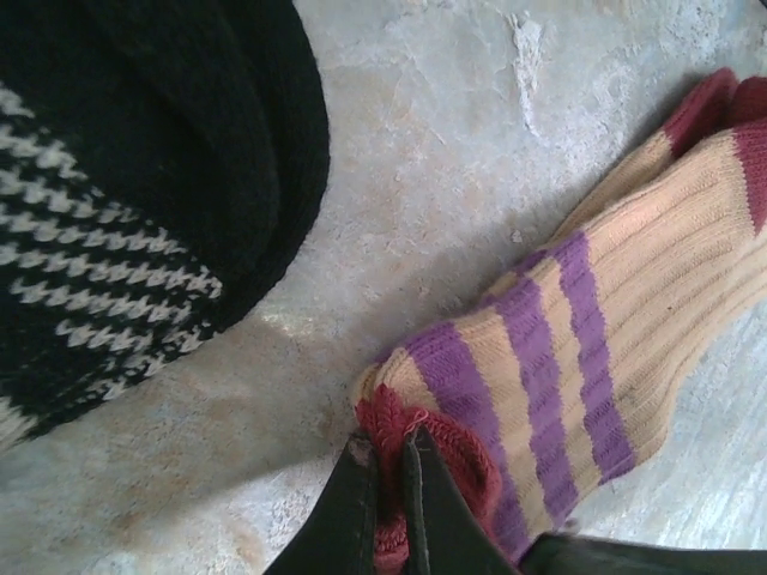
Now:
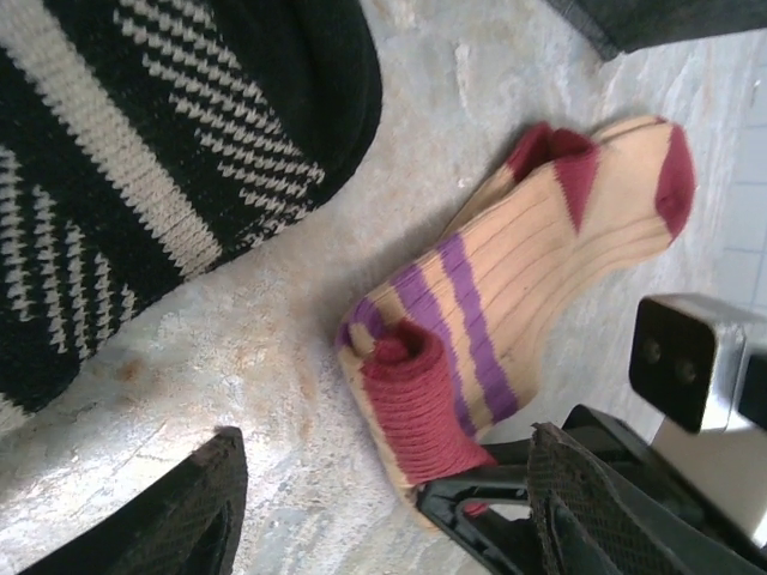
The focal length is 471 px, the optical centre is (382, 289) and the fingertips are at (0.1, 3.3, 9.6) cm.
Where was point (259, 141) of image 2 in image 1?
[94, 238]
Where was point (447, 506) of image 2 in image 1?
out of view
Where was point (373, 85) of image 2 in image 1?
[299, 141]
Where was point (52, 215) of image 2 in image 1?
out of view
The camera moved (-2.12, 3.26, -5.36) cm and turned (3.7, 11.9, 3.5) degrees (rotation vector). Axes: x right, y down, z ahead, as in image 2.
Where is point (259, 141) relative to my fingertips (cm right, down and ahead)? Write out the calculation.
Same point in image 1: (94, 238)
Lens distortion: small
With the camera's turn undone = (94, 238) rotated by (-3.7, -11.9, -3.5) degrees = (-63, 286)
Disparity in x = -63 - 259 = -322 px
Pixels from centre = -63 - 382 = -445 px
Depth = (focal length × move right - pixels from centre × move ahead) / disparity = (471 × (-2.12) - (-445) × (-5.36)) / (-322) = (-998.52 - 2385.2) / (-322) = -3383.72 / (-322) = 10.5 cm
Right of the camera = (x - centre x) × depth / focal length = (259 - 382) × 10.5 / 471 = -2.7 cm
Down from the camera = (y - centre y) × depth / focal length = (141 - 289) × 10.5 / 471 = -3.3 cm
Offset = (right, down, depth) - fingertips = (-2.7, -3.3, 10.5) - (0.1, 3.3, 9.6) = (-2.8, -6.6, 0.9) cm
If I closed now, would that point be between the fingertips? no
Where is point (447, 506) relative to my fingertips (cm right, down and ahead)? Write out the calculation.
Same point in image 1: out of view, so can't triangulate
Estimated depth ≈ 15.9 cm
Right of the camera = (x - centre x) × depth / focal length = (447 - 382) × 15.9 / 471 = 2.2 cm
Down from the camera = (y - centre y) × depth / focal length = (506 - 289) × 15.9 / 471 = 7.3 cm
Offset = (right, down, depth) - fingertips = (2.2, 7.3, 15.9) - (0.1, 3.3, 9.6) = (2.1, 4.0, 6.3) cm
If I closed now, would that point be between the fingertips? no
